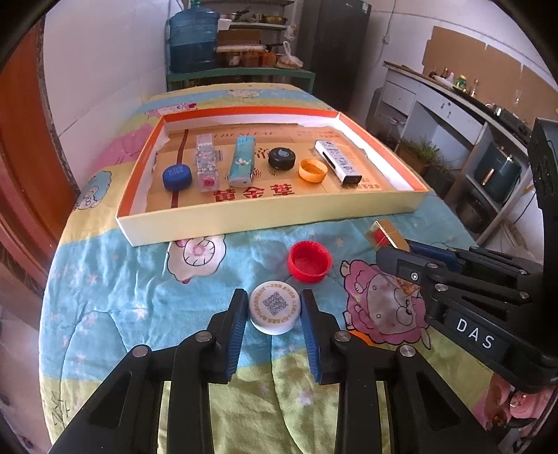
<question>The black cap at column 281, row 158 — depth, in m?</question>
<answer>0.220</answer>
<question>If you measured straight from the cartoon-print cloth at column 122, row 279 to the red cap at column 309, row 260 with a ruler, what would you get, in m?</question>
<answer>0.141</answer>
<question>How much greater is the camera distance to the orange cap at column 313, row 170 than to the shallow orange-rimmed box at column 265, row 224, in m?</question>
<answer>0.059</answer>
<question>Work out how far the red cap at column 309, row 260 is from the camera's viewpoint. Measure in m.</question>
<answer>0.156</answer>
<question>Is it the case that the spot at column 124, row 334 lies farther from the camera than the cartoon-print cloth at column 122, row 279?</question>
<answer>No.</answer>
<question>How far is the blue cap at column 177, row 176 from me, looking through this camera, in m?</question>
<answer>0.184</answer>
